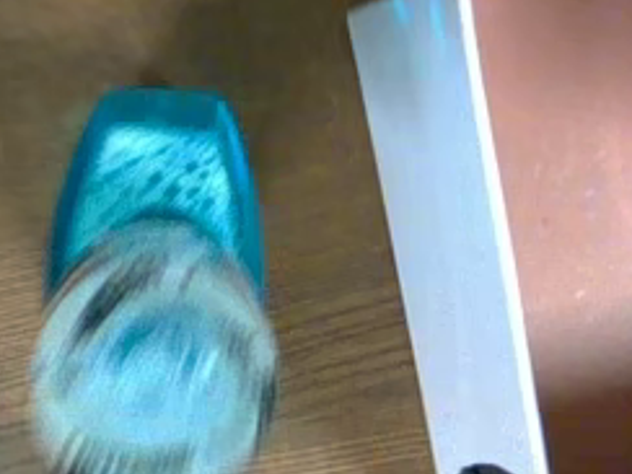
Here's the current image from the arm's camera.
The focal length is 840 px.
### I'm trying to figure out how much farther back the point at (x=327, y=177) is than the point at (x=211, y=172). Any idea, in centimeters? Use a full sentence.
The range offset of the point at (x=327, y=177) beyond the point at (x=211, y=172) is 14.5 centimetres.

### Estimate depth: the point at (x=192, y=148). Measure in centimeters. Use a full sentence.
Measured from the camera, the point at (x=192, y=148) is 13.8 centimetres away.

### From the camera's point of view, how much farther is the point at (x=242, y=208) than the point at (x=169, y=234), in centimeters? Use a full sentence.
The depth gap between the point at (x=169, y=234) and the farther point at (x=242, y=208) is 2.7 centimetres.

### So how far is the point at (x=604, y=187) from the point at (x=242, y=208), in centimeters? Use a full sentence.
Measured point to point, the point at (x=604, y=187) and the point at (x=242, y=208) are 18.9 centimetres apart.

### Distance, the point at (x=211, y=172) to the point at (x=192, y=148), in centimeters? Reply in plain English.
Straight-line distance, the point at (x=211, y=172) to the point at (x=192, y=148): 0.5 centimetres.

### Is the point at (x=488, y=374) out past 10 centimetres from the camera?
yes

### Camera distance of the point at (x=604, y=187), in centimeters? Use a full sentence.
The camera sees the point at (x=604, y=187) at a depth of 30.2 centimetres.

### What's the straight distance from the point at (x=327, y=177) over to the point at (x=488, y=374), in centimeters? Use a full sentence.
Going straight from the point at (x=327, y=177) to the point at (x=488, y=374) covers 9.0 centimetres.

